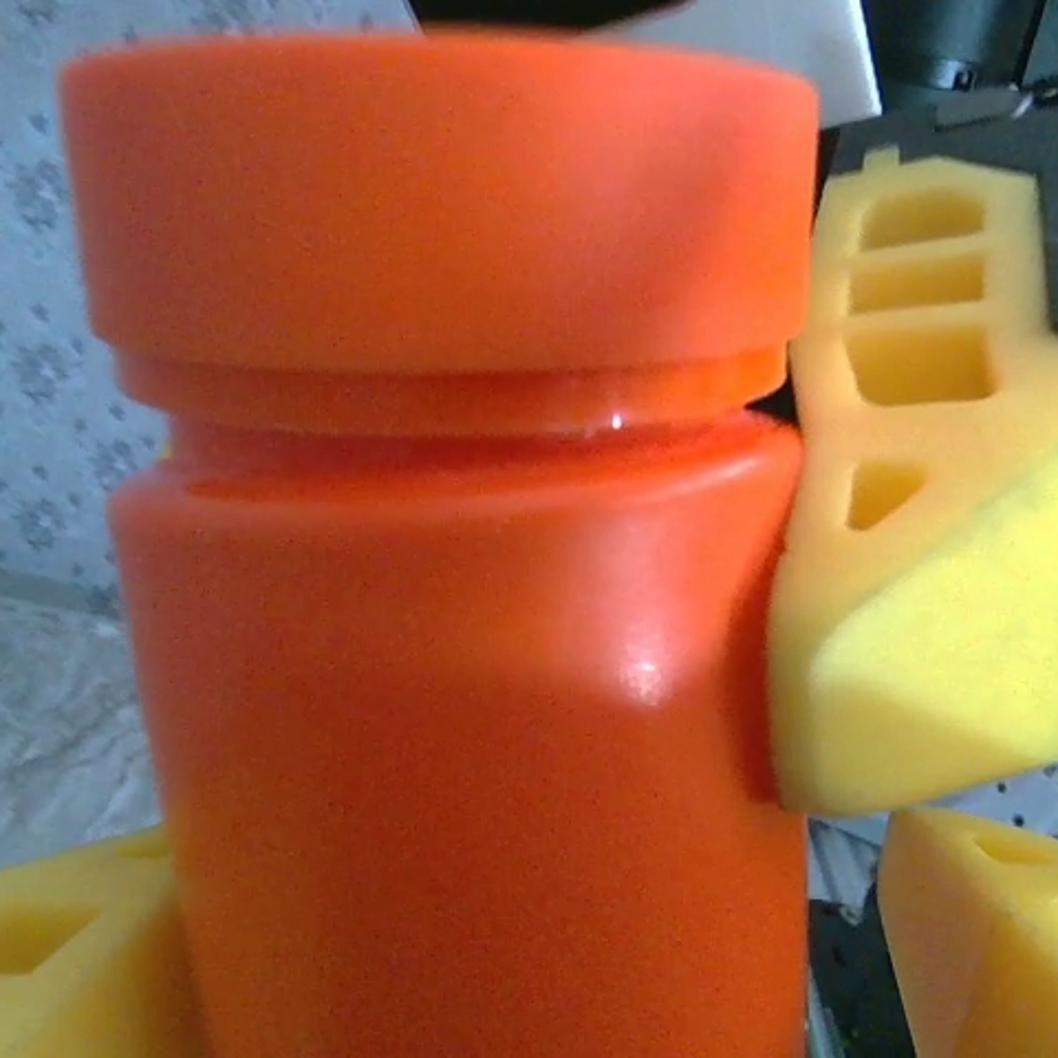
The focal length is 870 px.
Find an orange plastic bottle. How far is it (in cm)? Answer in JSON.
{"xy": [452, 298], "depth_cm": 4.6}
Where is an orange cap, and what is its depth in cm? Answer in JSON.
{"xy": [344, 232], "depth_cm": 4.5}
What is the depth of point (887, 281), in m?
0.074
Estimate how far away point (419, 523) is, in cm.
4.7
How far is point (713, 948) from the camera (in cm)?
6.1
